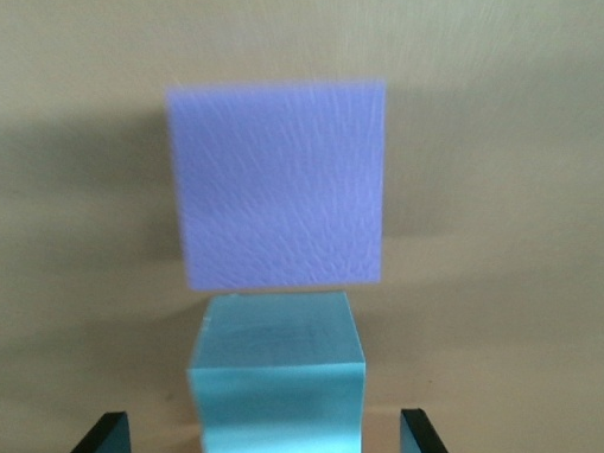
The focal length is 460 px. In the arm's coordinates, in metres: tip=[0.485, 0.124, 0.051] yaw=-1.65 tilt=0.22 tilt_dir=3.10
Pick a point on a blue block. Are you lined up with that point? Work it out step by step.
Blue block: pixel (278, 397)
Going straight down, the gripper lands at: (265, 419)
Gap right in the picture: about 0.005 m
Gap up in the picture: about 0.012 m
Picture right, in the arm's axes = (cos(yaw), sin(yaw)) = (cos(-1.65), sin(-1.65)) = (-0.079, -0.997)
Picture up, in the arm's axes = (-sin(yaw), cos(yaw)) = (0.997, -0.079)
Move = gap right * picture right + gap up * picture up = 0.005 * (-0.079, -0.997) + 0.012 * (0.997, -0.079) = (0.012, -0.006) m
Target = tip + move = (0.485, 0.124) + (0.012, -0.006) = (0.497, 0.118) m
Length of the move = sqrt(0.012^2 + (-0.006)^2) = 0.013 m
Lined up (within 0.02 m)? 0.013 < 0.02, so yes
